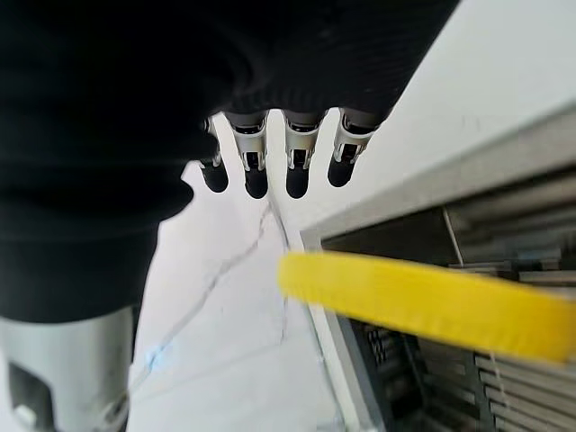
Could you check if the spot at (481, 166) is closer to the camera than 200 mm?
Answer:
yep
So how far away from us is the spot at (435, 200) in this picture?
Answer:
176 mm
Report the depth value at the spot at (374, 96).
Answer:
87 mm
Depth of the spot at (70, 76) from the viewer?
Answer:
42 mm
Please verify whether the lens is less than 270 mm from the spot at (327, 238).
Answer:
nope
